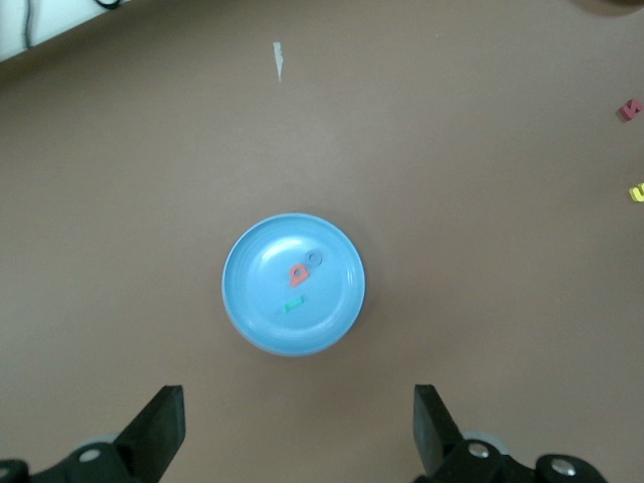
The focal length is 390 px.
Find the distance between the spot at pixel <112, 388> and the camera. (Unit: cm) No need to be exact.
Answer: 56 centimeters.
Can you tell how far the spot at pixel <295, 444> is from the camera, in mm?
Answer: 577 millimeters.
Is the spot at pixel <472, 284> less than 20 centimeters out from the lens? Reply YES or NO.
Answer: NO.
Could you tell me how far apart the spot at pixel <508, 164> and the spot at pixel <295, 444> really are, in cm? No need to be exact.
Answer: 52 centimeters.
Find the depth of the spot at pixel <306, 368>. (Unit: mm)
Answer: 572 millimeters.
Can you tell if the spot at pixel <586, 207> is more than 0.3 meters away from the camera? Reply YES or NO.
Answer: YES.
